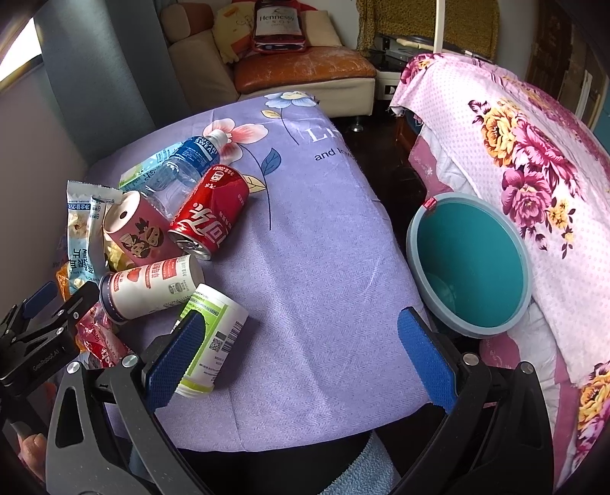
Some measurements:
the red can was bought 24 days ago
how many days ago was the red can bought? 24 days ago
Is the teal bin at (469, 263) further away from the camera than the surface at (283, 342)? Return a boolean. true
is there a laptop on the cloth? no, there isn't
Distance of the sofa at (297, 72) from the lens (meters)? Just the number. 0.792
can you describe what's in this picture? a gripper's view of a cloth-covered surface with cans, bottles and snack packets piled on the left, an open bucket on the right next to floral fabric, and a sofa in the background.
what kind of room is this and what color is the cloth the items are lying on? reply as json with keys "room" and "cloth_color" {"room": "home living space", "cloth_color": "purple"}
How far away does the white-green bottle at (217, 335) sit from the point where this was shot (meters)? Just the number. 0.159
